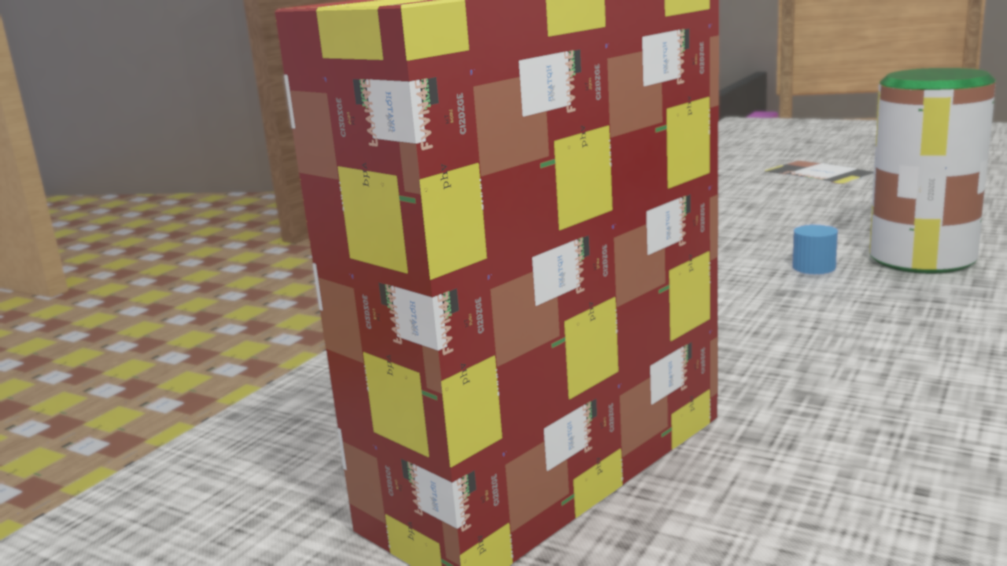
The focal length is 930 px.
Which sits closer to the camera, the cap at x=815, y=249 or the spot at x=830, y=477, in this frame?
The spot at x=830, y=477
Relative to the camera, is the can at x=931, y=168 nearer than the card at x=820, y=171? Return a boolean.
True
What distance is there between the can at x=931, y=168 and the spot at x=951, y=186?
1.7 cm
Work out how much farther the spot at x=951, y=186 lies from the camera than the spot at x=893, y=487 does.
19.7 cm
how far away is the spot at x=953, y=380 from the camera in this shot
45.4 cm
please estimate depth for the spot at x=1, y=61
259.5 cm
